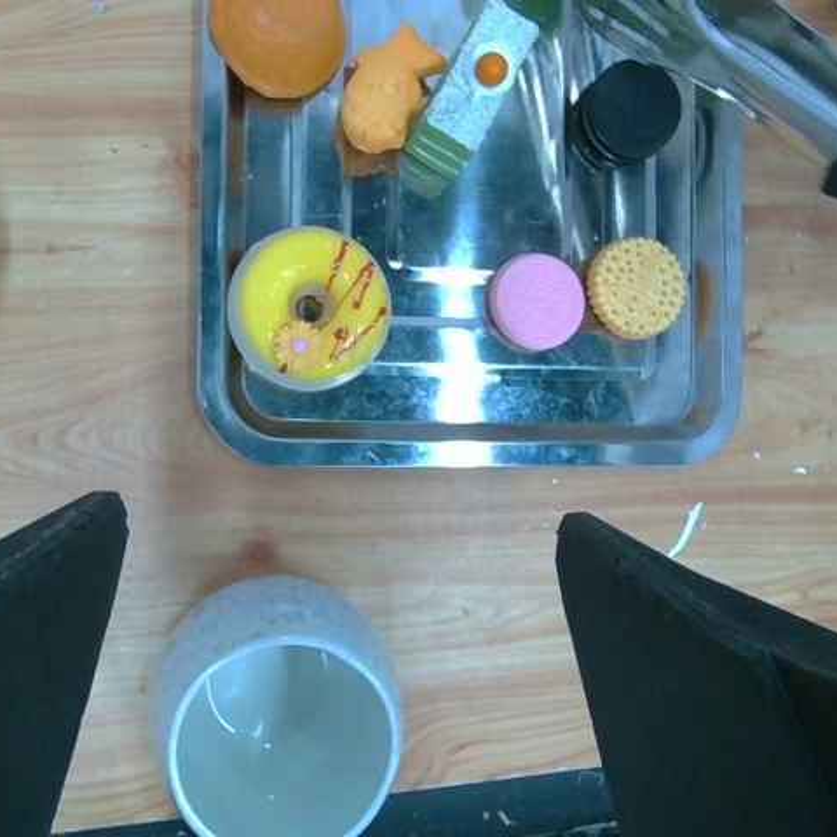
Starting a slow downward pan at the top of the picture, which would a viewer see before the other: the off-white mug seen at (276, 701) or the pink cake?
the pink cake
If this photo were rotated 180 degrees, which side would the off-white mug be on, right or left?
right
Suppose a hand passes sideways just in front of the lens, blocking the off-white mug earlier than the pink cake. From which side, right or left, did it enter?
left
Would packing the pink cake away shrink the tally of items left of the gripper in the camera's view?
no
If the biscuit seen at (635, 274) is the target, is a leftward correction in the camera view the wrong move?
yes
